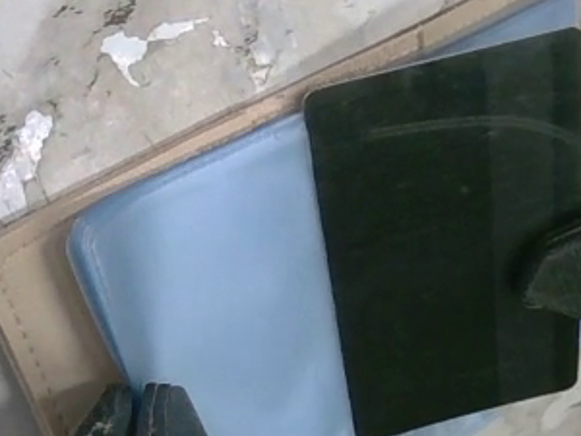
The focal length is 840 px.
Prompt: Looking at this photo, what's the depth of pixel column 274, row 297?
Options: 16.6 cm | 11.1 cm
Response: 16.6 cm

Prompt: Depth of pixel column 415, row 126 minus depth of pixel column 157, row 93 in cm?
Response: 2.4 cm

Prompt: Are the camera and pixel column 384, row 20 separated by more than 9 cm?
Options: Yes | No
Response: Yes

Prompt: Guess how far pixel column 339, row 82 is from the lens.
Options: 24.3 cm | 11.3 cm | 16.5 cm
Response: 16.5 cm

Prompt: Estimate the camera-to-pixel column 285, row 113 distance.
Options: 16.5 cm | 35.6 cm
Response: 16.5 cm

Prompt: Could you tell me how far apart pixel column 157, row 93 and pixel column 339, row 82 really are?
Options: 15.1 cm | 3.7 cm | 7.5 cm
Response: 3.7 cm

